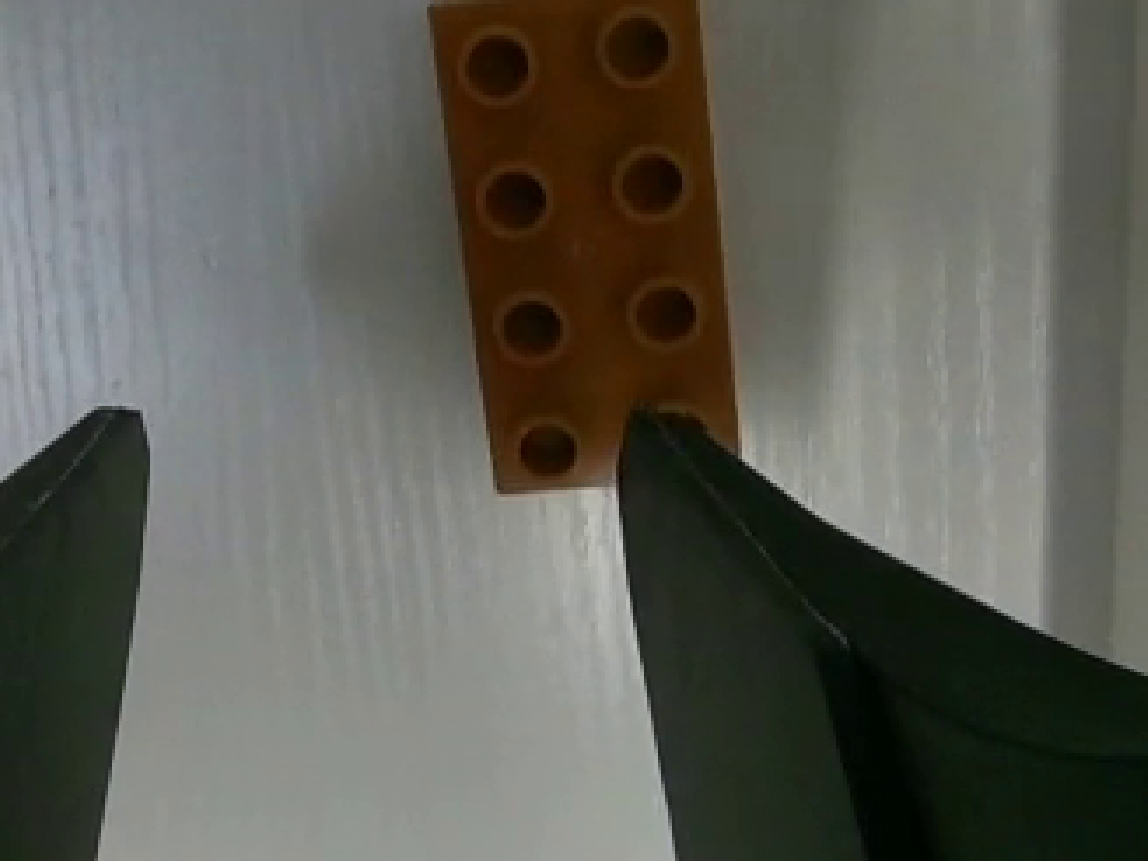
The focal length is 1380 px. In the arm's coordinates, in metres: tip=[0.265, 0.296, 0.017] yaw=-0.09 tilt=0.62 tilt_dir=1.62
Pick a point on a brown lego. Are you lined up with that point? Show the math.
Brown lego: pixel (575, 110)
Going straight down, the gripper lands at: (407, 349)
Error right in the image: about 0.021 m
Error up in the image: about 0.033 m
Image right, in the arm's axes = (cos(yaw), sin(yaw)) = (cos(-0.09), sin(-0.09)) = (0.996, -0.090)
Image up, in the arm's axes = (-sin(yaw), cos(yaw)) = (0.090, 0.996)
Move = error right * image right + error up * image up = 0.021 * (0.996, -0.090) + 0.033 * (0.090, 0.996) = (0.024, 0.031) m
Goal = tip + move = (0.265, 0.296) + (0.024, 0.031) = (0.289, 0.327) m
Length of the move = sqrt(0.024^2 + 0.031^2) = 0.039 m
Lined up (within 0.02 m)? 0.039 >= 0.02, so no
